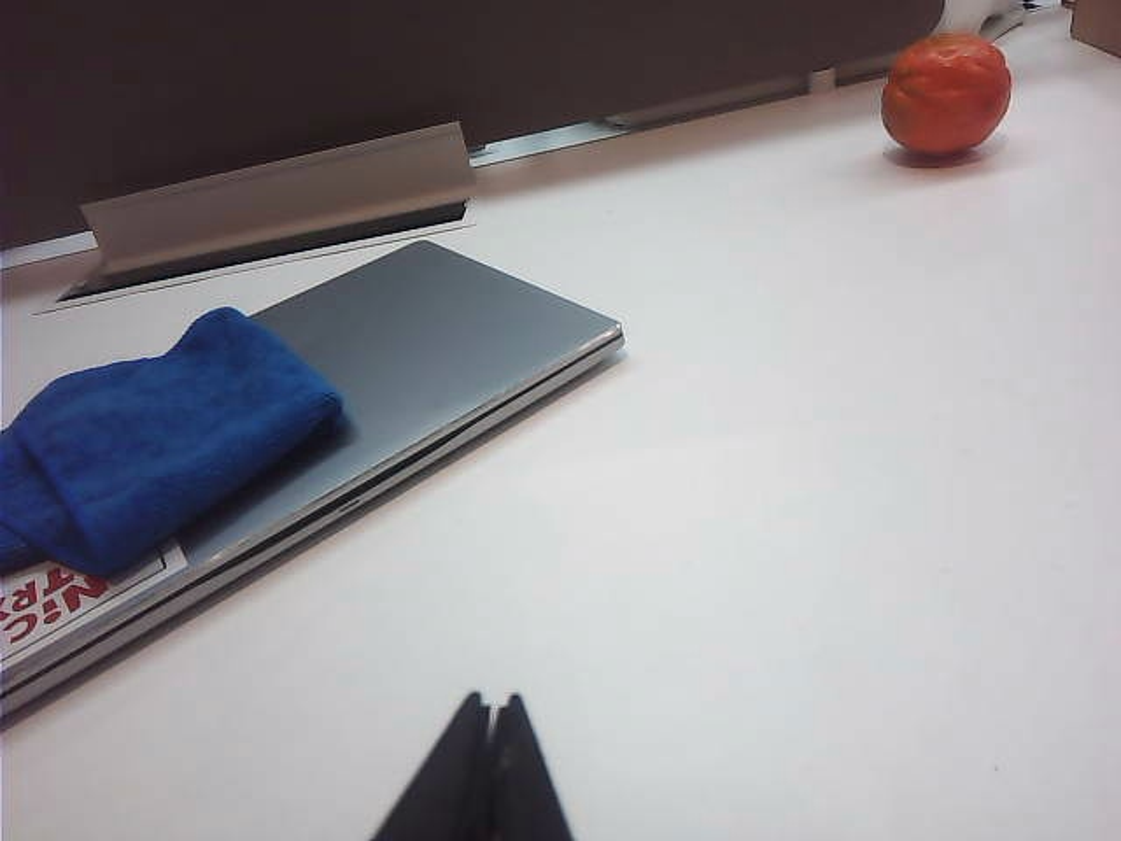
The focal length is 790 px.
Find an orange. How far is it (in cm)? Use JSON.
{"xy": [946, 93], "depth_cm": 51.0}
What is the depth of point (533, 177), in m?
0.718
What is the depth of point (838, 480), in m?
0.312
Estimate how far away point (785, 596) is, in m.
0.272
